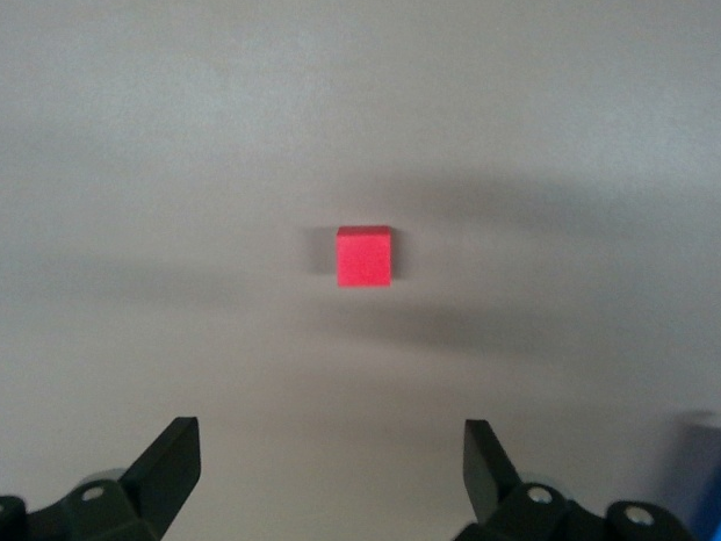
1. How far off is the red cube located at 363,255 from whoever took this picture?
28.2 cm
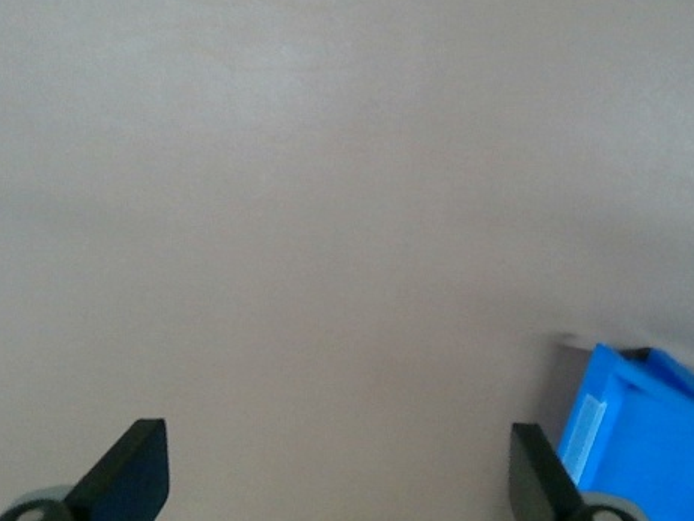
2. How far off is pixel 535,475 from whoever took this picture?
12.4 cm
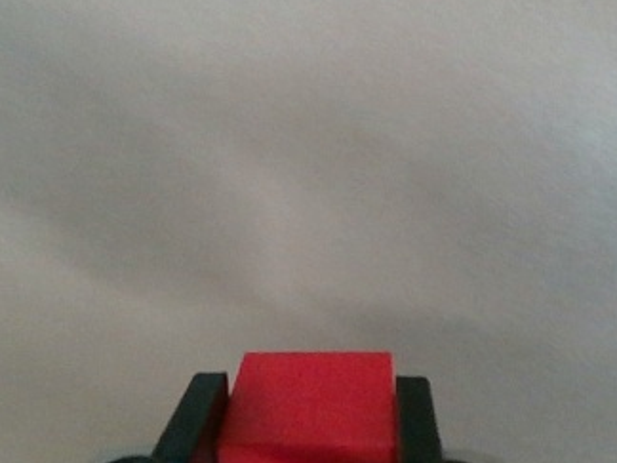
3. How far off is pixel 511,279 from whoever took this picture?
23.5 cm
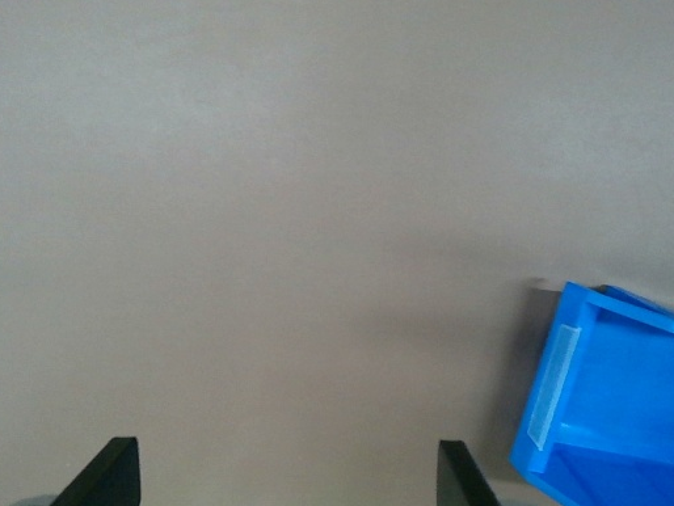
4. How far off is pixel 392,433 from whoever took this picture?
66.5 cm
